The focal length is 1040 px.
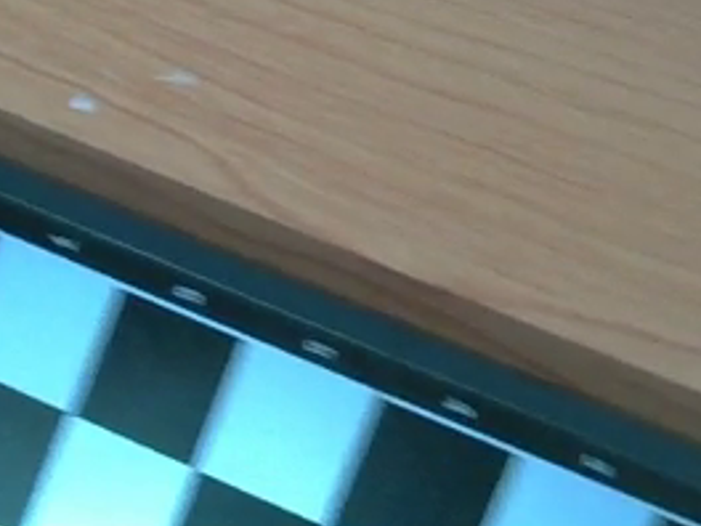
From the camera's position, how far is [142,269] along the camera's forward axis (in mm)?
234

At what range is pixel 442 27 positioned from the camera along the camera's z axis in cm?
24.2

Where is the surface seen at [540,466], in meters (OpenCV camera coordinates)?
(0.041, 0.044, 0.230)

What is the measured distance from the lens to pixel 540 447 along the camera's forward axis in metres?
0.230

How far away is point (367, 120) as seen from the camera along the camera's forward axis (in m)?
0.244

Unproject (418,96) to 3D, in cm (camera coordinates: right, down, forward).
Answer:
(1.6, -3.9, 24.3)

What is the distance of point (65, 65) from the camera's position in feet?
0.816

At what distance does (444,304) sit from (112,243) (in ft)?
0.256

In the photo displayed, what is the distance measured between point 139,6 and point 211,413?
9.8 centimetres

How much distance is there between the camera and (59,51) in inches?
9.79

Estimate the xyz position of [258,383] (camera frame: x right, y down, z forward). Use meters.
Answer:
(-0.021, 0.027, 0.234)

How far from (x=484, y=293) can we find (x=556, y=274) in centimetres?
1.7

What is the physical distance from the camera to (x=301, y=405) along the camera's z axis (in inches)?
9.20

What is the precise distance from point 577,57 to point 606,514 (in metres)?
0.101

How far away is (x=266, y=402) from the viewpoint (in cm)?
23.4

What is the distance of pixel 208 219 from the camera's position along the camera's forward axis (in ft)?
0.815

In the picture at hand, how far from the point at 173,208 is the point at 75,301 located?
0.107 feet

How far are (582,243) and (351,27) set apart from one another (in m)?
0.073
